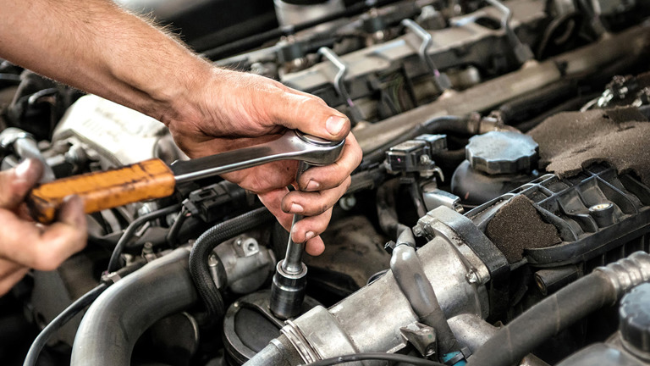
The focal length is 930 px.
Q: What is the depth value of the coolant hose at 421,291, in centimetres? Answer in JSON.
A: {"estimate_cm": 69.4}
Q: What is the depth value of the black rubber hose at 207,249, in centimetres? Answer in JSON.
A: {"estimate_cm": 81.0}
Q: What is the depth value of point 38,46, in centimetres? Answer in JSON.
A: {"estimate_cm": 75.0}
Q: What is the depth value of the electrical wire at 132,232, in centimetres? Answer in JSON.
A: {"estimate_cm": 88.3}
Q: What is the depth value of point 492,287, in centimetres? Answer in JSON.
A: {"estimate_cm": 72.2}
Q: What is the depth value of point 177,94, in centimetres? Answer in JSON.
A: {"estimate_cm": 79.6}
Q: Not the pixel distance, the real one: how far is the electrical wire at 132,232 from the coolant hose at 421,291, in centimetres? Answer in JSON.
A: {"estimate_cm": 31.9}
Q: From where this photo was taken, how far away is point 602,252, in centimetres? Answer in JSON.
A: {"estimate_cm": 73.4}
